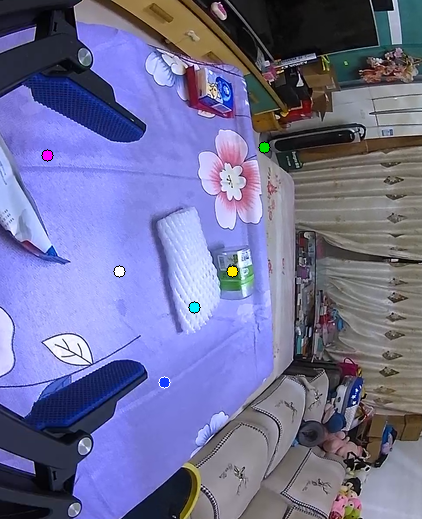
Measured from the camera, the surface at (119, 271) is 26.1 cm away.
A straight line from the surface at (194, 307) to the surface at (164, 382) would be 10.3 cm long.
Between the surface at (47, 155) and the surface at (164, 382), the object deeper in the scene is the surface at (164, 382).
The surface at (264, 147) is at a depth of 220.9 cm.
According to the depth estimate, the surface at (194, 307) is 33.0 cm from the camera.
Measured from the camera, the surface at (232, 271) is 37.3 cm away.
